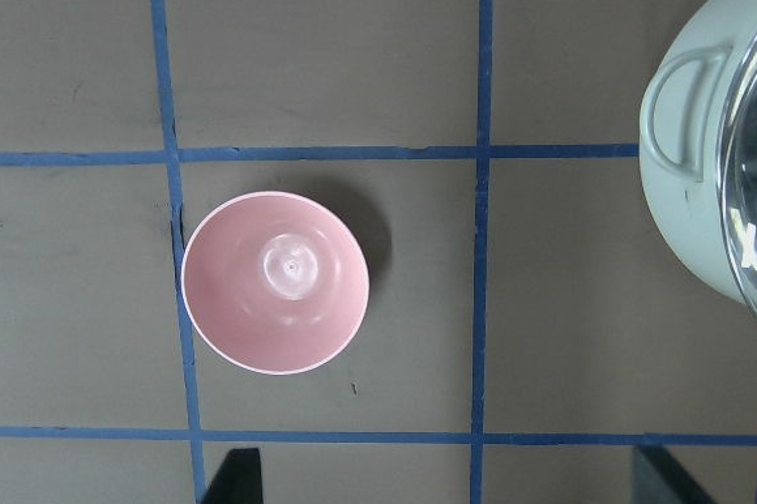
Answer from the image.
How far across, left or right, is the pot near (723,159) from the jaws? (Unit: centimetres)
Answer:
right 16.7
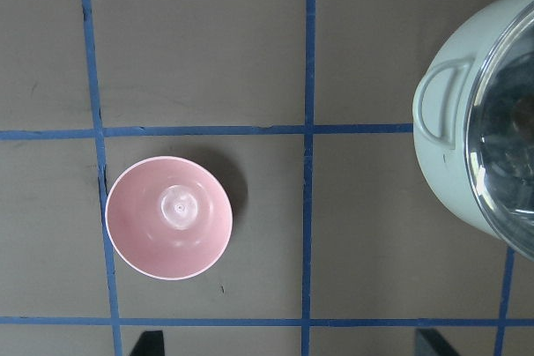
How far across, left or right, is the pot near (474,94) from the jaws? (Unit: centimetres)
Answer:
right 16.4
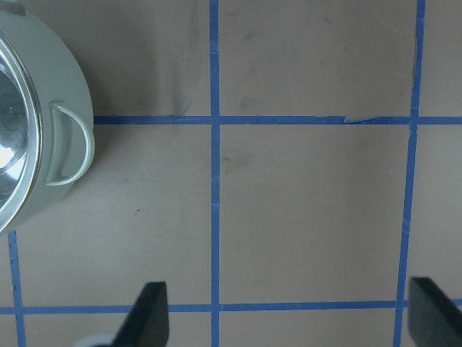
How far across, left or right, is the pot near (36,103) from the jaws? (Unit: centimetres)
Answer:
left 19.4
